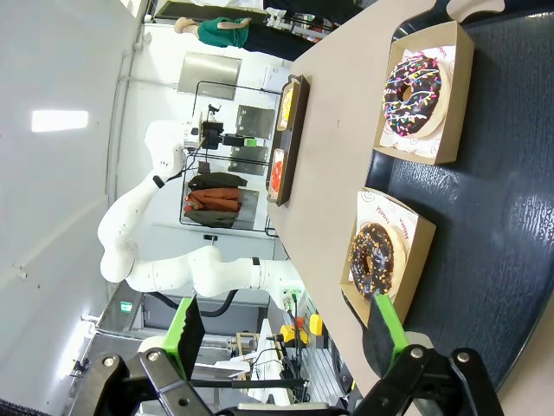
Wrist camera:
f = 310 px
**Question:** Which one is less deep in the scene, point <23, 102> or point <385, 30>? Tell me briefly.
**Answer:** Point <385, 30>, by the look of it.

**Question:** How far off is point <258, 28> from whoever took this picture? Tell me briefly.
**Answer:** The camera is 230 centimetres from point <258, 28>.

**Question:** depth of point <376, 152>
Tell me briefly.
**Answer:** It's about 39 centimetres away.

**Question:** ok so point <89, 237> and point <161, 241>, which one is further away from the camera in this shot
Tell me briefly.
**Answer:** Point <161, 241>, I'd say.

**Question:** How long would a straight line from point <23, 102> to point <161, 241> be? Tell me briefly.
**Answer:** It comes to 300 centimetres.

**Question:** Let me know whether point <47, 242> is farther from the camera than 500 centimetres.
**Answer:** no

